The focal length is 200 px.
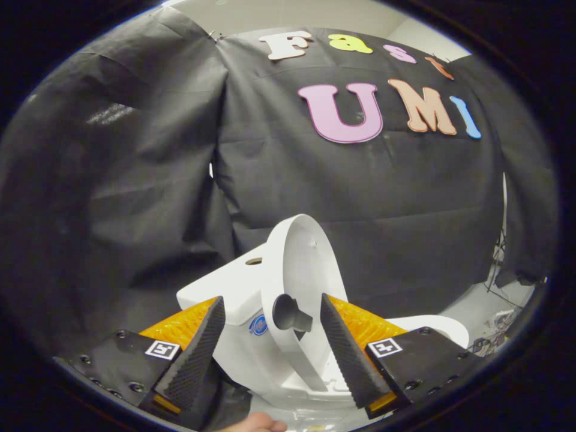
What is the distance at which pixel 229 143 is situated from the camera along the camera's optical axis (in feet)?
2.193

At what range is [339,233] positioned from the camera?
2.197 feet

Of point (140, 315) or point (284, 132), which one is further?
point (284, 132)

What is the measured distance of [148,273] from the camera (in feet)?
1.014

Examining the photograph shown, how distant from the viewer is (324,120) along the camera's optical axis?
0.634 meters

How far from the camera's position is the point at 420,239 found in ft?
2.079

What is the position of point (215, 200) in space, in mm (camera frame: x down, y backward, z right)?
(-60, -601, -233)

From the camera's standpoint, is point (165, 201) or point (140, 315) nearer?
point (140, 315)

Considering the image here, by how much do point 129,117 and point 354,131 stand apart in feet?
2.356

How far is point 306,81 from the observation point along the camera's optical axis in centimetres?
61.1

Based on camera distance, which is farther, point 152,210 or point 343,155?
point 343,155

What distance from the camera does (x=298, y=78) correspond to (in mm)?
613

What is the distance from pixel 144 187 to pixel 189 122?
0.288 meters

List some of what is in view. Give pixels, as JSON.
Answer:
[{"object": "white tank", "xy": [224, 288]}, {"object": "dark round knob", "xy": [289, 314]}, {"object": "white bowl", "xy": [449, 326]}]

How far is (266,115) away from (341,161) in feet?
1.123

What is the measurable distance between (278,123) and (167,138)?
403mm

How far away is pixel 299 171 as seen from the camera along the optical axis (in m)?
0.667

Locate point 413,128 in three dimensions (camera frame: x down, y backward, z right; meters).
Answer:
(-0.397, -0.576, 0.494)
